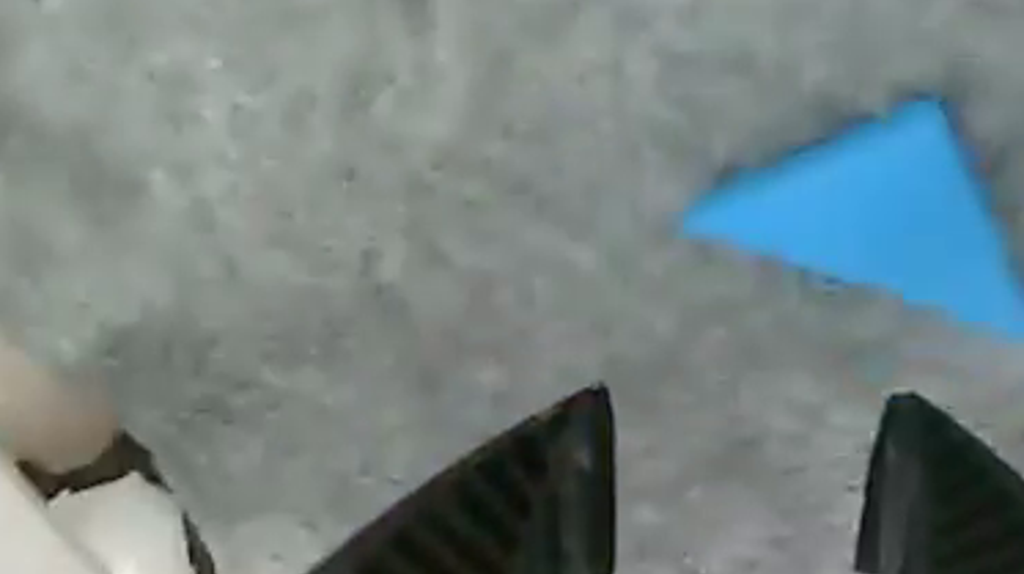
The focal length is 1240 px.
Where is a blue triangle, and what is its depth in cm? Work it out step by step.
Position in the image: (882, 207)
Endpoints: (859, 284), (919, 99)
Size in the image = √((919 - 859)² + (284 - 99)²) = 194 px
Physical size ≈ 2.5 cm
Depth = focal length × physical size / size in the image = 1240 × 2.5 / 194 = 16.0 cm
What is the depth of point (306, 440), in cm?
18.7
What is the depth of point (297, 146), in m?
0.164
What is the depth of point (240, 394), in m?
0.185
